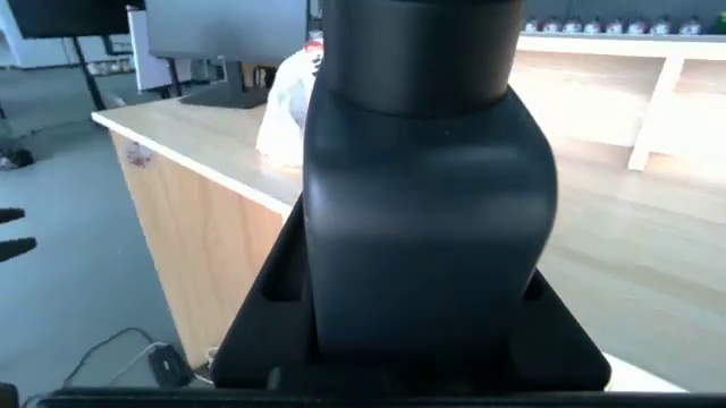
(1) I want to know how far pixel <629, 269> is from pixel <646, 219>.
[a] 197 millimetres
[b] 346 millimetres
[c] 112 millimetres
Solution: c
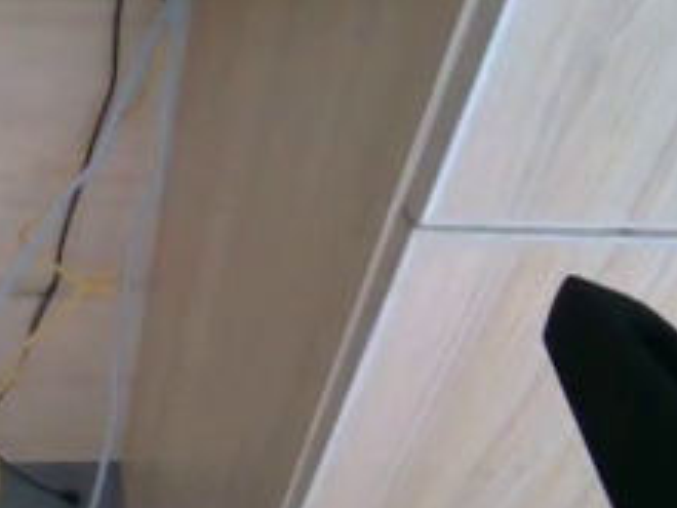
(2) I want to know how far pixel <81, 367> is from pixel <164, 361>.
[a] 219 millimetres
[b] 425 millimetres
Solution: a
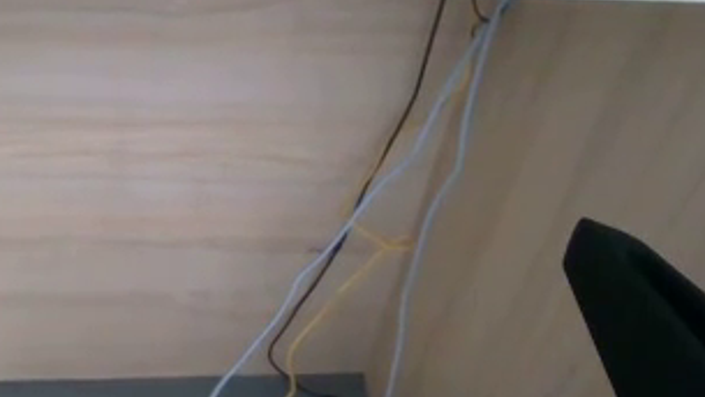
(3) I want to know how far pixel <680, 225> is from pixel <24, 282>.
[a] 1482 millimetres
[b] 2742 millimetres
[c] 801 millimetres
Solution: c
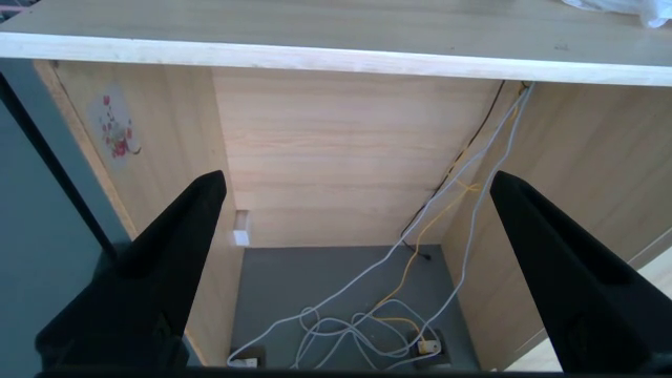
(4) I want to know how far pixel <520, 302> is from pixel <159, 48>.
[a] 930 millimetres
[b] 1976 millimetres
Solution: a
